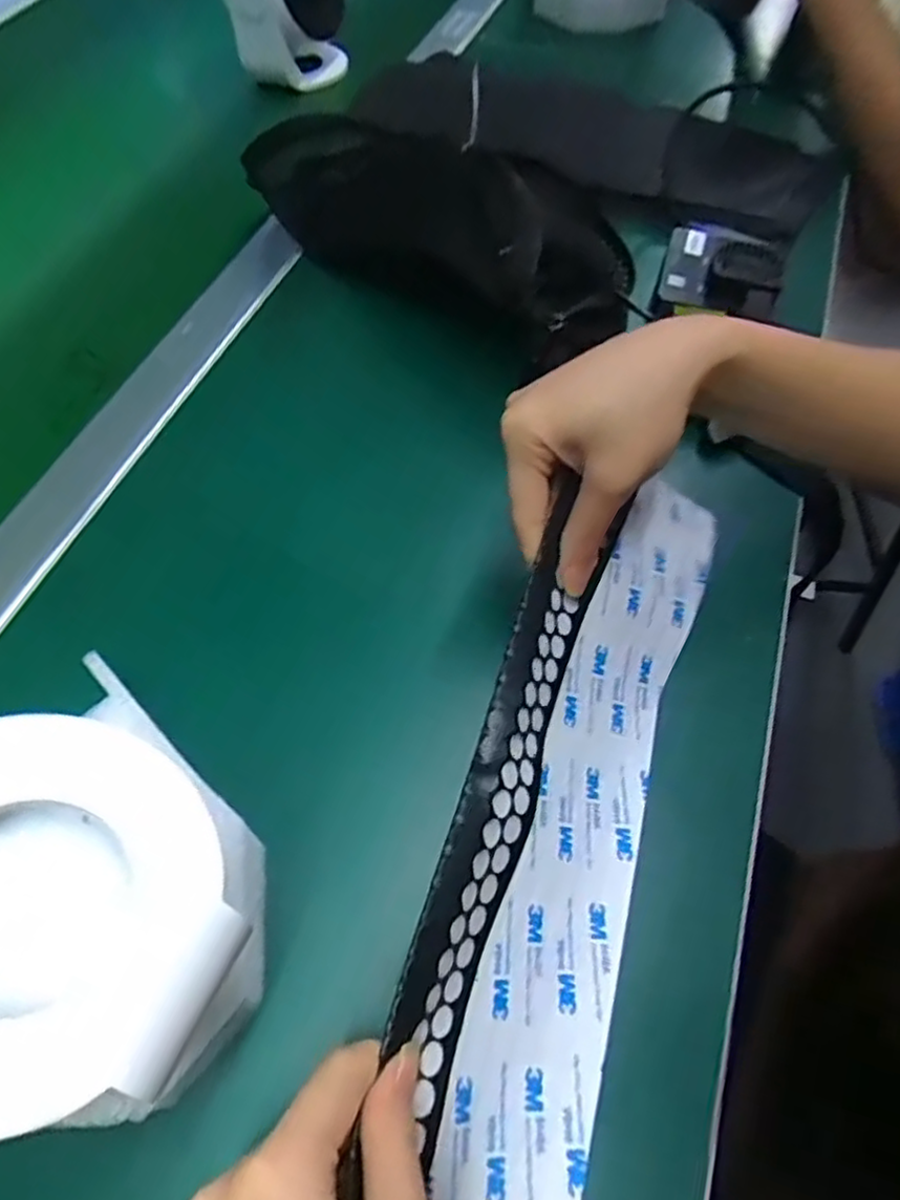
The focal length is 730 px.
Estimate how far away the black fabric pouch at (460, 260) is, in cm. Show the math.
Edges: (272, 127), (624, 331)
Real size: about 24.8 cm
Size in the image = sqrt((624 - 272)^2 + (331 - 127)^2) = 407 px
Depth = focal length * real size / size in the image = 730 * 24.8 / 407 = 44.5 cm
